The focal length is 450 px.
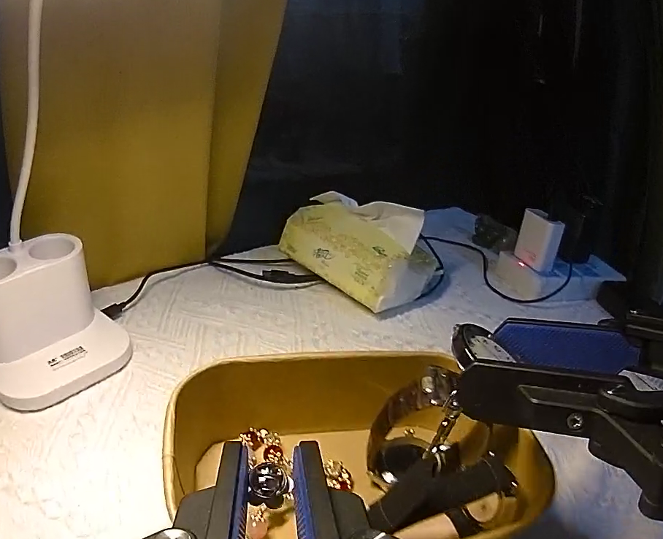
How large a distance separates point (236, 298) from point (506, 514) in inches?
10.76

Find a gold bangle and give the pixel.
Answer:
[401,420]

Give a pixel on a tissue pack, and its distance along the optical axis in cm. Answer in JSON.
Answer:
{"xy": [358, 253], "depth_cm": 36.4}

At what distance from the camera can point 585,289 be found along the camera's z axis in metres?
0.470

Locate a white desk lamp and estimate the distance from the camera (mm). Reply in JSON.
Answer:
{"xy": [48, 325], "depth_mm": 254}

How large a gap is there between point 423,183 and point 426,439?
0.491m

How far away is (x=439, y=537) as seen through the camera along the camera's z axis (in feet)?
0.581

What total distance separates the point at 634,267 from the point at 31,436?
3.601 ft

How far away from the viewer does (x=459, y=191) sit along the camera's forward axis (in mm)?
739

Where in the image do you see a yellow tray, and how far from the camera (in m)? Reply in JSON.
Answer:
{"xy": [193, 403], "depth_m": 0.192}

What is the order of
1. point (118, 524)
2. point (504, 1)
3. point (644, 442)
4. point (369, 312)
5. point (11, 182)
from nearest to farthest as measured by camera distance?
point (644, 442) < point (118, 524) < point (11, 182) < point (369, 312) < point (504, 1)

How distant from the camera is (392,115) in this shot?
2.002 feet

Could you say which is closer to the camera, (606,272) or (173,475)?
(173,475)

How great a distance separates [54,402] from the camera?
8.83 inches

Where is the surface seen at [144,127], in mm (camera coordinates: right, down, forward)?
(-138, -113, 312)

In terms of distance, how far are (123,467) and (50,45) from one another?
0.282 metres

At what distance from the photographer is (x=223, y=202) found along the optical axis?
1.379ft

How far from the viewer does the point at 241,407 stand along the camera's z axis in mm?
218

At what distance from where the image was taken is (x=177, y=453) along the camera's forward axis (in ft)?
0.536

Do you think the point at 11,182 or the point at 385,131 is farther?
the point at 385,131

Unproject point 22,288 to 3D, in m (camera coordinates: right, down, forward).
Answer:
(-0.190, 0.006, 0.232)
